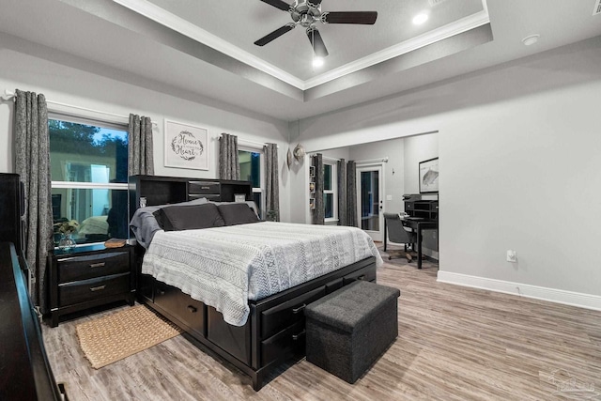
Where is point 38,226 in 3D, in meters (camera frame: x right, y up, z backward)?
(-2.50, -0.25, -2.60)

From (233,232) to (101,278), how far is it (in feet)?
4.63

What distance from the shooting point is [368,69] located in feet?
12.0

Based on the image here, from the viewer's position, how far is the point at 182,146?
3844 millimetres

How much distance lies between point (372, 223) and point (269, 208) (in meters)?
3.30

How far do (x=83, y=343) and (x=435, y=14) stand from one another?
4.34m

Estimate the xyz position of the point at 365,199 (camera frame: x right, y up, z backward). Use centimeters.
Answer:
(173, 2, -723)

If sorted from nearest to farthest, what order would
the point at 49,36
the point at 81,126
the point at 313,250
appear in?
the point at 313,250
the point at 49,36
the point at 81,126

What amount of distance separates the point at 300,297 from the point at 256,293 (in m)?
0.39

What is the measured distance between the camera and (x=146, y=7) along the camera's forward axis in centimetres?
258

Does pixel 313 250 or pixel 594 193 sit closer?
pixel 313 250

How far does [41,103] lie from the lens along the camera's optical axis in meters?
2.66

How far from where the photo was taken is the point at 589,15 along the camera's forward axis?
94.9 inches

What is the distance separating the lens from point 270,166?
502cm

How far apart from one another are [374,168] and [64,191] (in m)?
6.00

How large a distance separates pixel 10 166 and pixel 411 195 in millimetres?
5784

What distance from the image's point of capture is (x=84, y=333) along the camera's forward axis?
89.7 inches

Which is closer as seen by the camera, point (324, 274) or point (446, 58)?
point (324, 274)

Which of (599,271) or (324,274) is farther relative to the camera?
(599,271)

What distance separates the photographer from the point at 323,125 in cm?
506

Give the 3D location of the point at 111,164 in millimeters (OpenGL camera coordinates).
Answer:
(-2321, 438, -3338)

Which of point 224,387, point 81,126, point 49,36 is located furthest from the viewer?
point 81,126

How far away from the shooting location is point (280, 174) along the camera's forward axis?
213 inches
